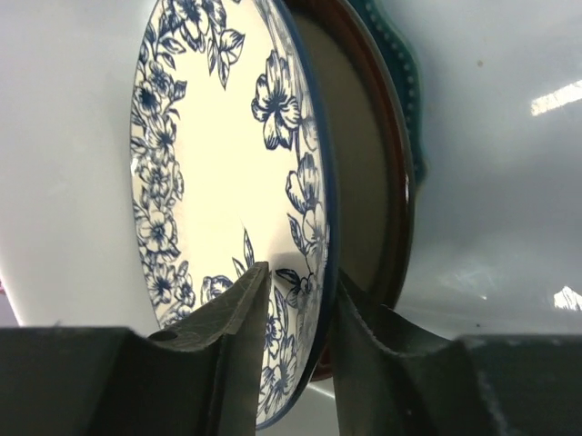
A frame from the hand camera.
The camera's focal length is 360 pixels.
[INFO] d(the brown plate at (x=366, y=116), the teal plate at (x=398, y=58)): 26mm
